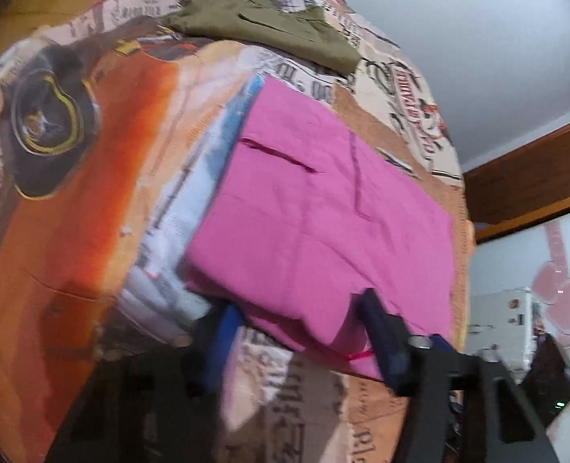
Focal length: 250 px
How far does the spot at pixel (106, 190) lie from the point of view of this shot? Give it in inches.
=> The spot at pixel (106, 190) sits about 4.6 inches away.
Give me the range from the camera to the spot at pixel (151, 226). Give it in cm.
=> 10.7 centimeters or so.
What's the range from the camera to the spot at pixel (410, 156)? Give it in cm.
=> 38.6 centimeters from the camera.
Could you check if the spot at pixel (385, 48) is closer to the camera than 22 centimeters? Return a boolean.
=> false
